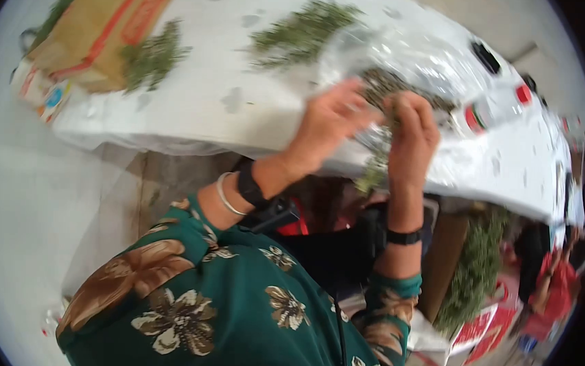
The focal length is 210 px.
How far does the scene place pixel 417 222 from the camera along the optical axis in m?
0.25

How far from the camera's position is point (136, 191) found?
1.07 meters

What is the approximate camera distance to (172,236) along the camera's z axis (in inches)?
8.85

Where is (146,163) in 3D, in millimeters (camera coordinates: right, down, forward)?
(-927, -125, 1104)

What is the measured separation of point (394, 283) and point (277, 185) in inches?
9.78

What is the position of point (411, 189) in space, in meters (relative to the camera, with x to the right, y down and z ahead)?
(0.149, 0.008, 0.234)

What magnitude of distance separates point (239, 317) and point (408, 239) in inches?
9.50

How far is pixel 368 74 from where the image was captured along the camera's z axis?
33.5 cm

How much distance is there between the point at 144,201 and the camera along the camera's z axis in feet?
3.66

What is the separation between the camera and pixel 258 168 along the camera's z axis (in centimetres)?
26.1

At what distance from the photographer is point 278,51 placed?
34.1 centimetres

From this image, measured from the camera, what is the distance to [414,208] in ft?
0.80

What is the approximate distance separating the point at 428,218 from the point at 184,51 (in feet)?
3.25

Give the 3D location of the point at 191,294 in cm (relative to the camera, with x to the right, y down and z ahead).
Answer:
(-8.6, 9.8, 14.9)

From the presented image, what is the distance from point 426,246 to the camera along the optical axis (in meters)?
0.75
